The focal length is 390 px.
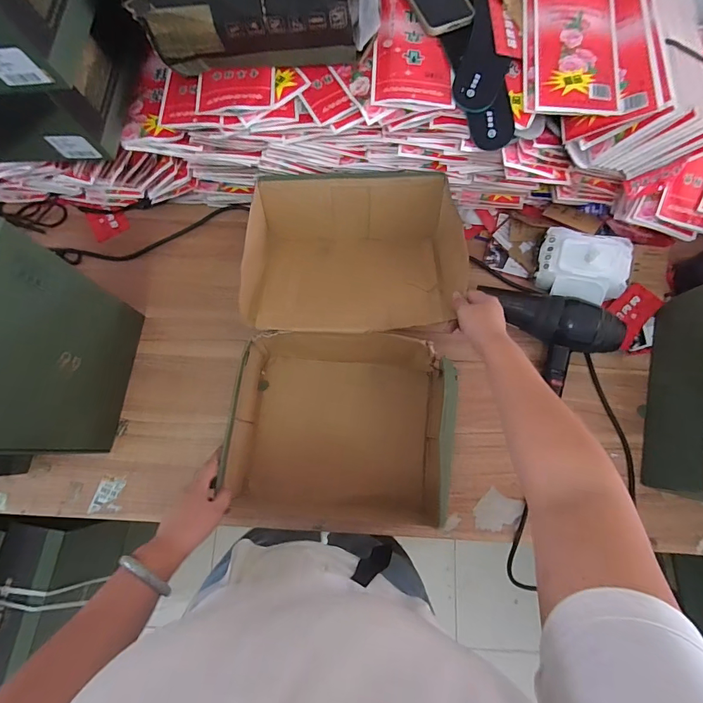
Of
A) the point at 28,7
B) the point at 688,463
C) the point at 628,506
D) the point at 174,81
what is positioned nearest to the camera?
the point at 628,506

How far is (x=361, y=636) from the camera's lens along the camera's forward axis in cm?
25.1

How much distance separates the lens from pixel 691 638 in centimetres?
22.1

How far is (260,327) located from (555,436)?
0.421 metres

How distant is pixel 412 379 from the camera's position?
2.263 feet

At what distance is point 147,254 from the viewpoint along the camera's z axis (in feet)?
2.541

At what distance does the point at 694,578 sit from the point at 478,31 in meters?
1.152

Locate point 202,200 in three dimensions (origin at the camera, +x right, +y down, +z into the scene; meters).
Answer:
(-0.293, -0.297, 0.769)

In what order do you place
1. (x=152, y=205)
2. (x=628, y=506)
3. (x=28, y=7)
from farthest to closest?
(x=152, y=205) > (x=28, y=7) > (x=628, y=506)

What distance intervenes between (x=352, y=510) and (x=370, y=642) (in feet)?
1.378

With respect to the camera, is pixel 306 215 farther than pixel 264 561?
Yes

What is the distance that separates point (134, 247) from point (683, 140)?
37.24 inches

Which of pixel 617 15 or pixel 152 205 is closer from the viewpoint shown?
pixel 617 15

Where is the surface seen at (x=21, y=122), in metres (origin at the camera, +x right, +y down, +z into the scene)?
(-0.489, -0.340, 0.581)

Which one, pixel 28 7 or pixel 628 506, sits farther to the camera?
pixel 28 7

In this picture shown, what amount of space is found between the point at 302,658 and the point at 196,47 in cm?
70.6

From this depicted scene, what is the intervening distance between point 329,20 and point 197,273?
18.29 inches

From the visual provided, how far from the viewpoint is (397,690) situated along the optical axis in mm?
214

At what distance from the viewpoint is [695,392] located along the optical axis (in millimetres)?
567

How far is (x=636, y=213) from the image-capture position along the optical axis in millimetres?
651

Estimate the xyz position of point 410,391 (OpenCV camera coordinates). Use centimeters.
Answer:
(10.4, 7.0, 68.8)

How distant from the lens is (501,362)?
0.460 m

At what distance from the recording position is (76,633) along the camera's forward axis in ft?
1.202
